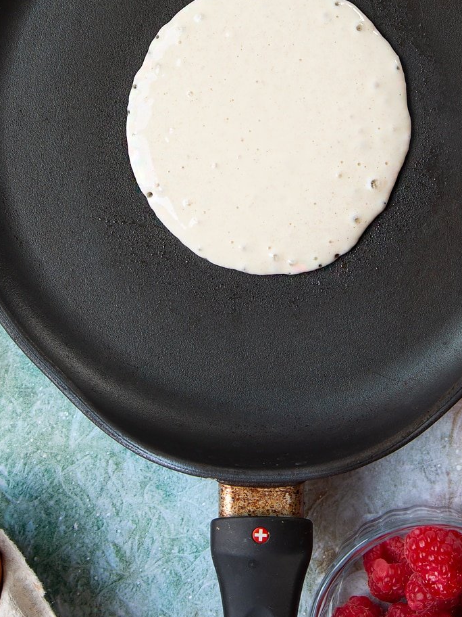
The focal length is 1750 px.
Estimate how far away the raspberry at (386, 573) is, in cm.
67.0
